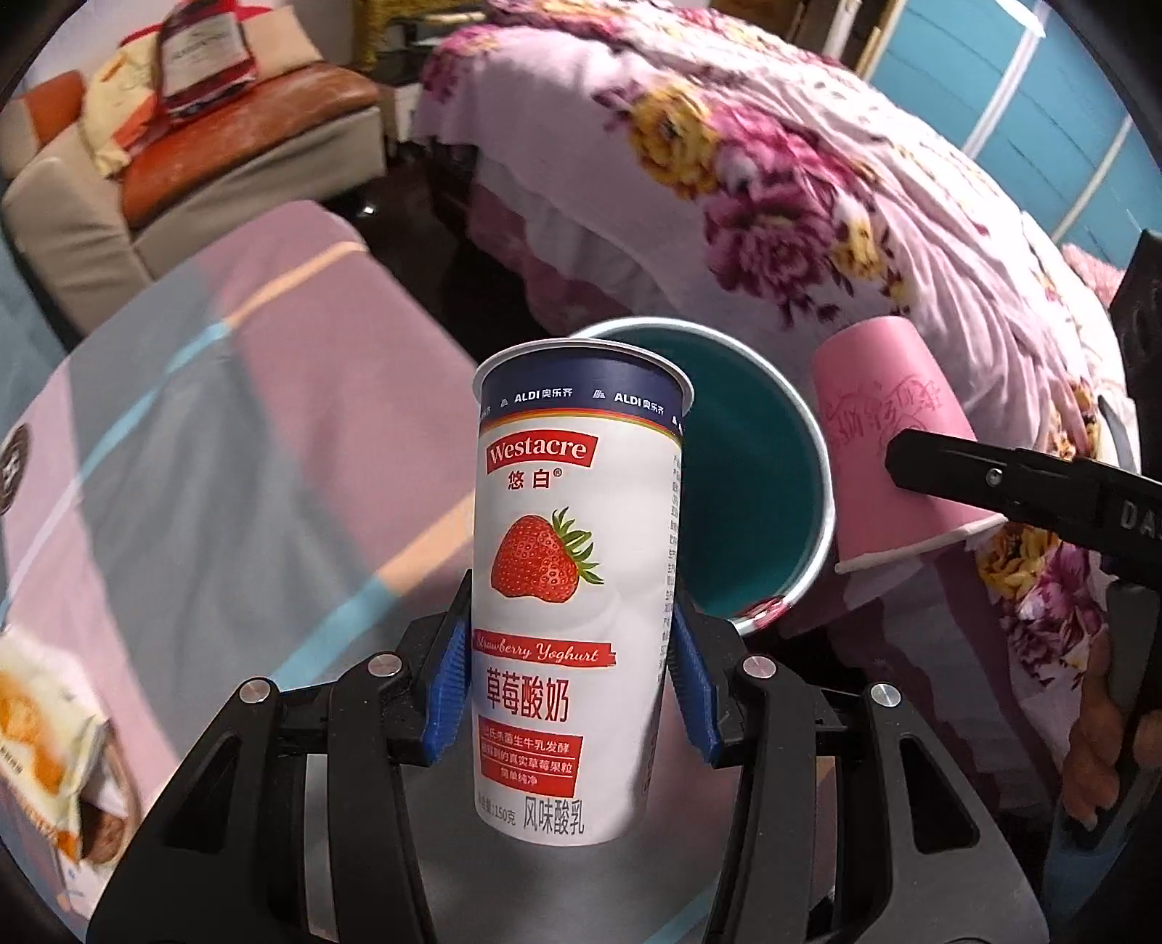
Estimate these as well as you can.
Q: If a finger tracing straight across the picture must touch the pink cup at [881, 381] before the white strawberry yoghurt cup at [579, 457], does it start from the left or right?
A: Right
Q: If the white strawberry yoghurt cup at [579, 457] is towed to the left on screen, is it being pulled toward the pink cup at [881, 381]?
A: No
